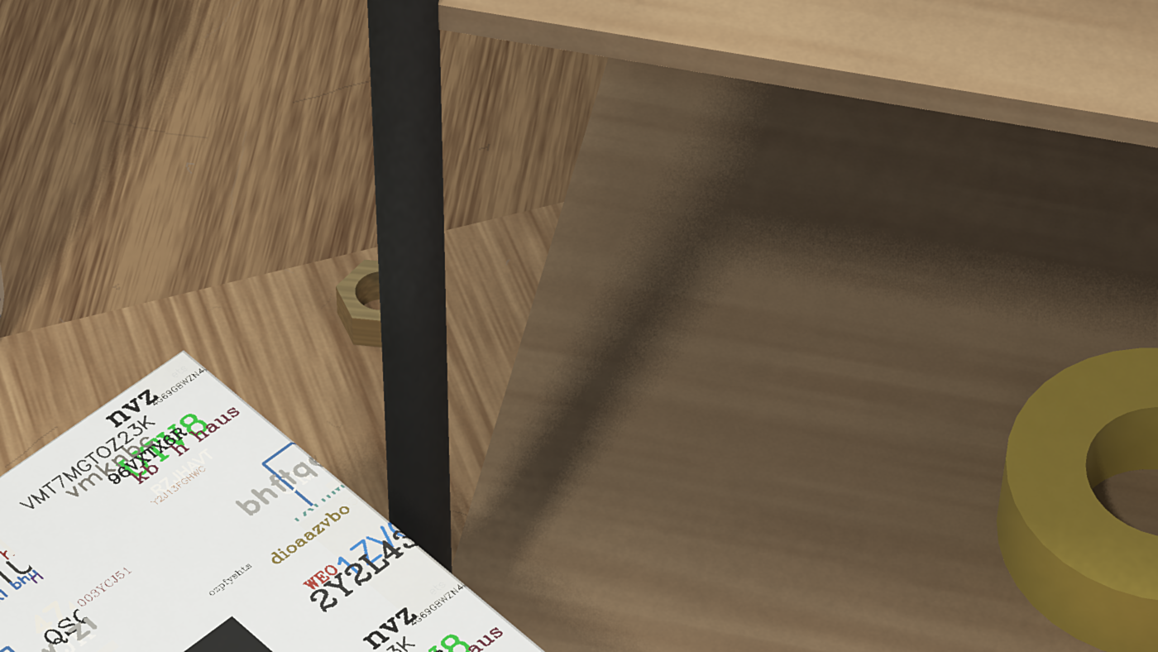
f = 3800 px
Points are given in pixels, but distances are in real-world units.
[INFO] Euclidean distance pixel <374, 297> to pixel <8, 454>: 8.2 centimeters
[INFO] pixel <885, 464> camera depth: 74.7 centimeters
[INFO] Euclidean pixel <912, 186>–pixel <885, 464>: 7.6 centimeters
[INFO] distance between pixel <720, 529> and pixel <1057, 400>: 7.0 centimeters
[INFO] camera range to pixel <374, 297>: 78.0 centimeters
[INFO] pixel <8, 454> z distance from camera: 75.3 centimeters
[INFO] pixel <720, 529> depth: 73.5 centimeters
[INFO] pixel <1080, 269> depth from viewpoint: 78.1 centimeters
